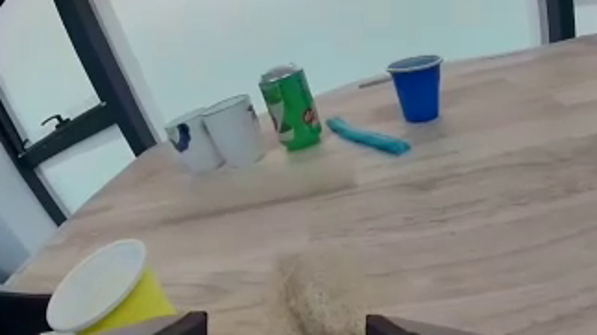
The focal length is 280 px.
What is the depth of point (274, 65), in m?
0.933
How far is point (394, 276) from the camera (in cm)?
17.3
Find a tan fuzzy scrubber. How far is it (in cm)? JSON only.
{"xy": [318, 302], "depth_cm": 17.6}
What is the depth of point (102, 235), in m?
0.384
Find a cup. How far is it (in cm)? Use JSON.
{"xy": [231, 121], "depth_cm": 38.0}
